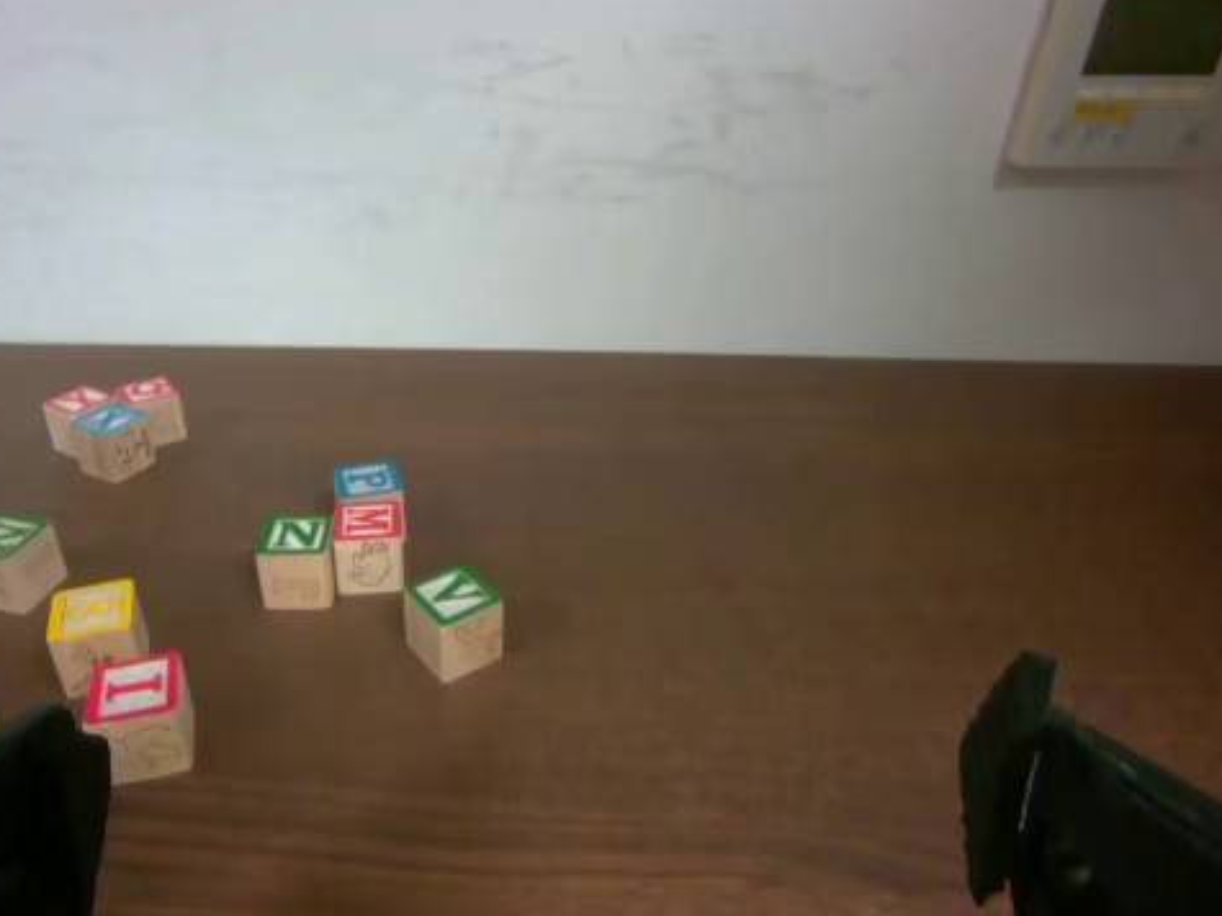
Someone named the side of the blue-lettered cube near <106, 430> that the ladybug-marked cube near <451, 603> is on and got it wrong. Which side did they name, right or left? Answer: left
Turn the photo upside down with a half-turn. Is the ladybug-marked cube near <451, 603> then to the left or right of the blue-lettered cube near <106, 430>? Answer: left
